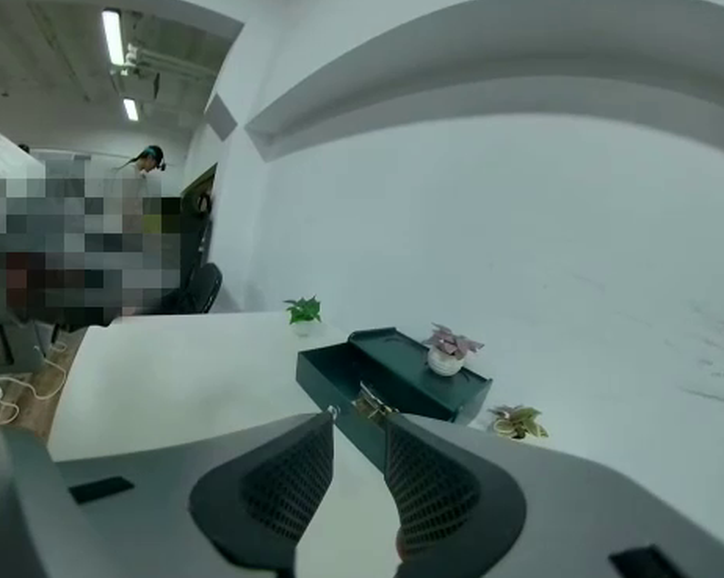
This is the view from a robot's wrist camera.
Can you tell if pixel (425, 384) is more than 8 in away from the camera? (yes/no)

Yes

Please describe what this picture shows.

A gripper with two dark, textured fingers is positioned over a white table holding a dark green box with an open drawer and several small potted plants, while a person stands in the background on the left.

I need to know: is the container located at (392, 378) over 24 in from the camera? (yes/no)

No

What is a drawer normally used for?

A drawer is normally used for storing items.

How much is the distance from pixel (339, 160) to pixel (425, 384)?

Straight line: 27.6 in.

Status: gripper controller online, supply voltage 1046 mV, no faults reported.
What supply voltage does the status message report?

1046 mV

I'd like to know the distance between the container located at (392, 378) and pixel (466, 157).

It comes to 18.1 in.

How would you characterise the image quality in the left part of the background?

Part of that area is obscured by coarse pixelation.

